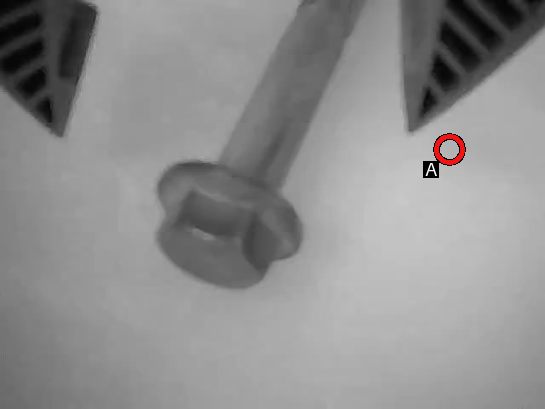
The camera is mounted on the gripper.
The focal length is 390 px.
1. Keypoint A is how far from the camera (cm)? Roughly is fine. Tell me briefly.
From where the picture was taken, keypoint A is about 11 cm away.
